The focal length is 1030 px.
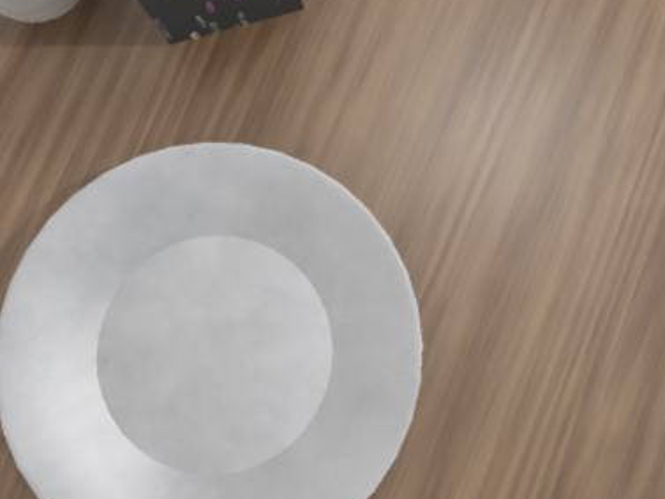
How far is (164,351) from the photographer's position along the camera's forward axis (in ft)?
1.640

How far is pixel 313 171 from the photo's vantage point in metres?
0.490

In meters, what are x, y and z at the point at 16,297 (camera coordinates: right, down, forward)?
(-0.148, 0.022, 0.494)

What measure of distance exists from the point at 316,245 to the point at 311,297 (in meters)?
0.025

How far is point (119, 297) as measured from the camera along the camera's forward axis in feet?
1.659

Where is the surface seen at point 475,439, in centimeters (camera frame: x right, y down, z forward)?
(6.8, 9.0, 48.5)

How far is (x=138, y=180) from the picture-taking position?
499 mm

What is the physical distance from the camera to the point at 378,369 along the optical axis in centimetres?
48.0

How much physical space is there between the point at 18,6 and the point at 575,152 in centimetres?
27.8

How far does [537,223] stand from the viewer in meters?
0.497

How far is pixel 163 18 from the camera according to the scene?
1.616ft

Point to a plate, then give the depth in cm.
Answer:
(207,358), 49.8 cm

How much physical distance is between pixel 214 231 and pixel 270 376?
7.6 cm

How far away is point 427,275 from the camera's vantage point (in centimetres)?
49.8
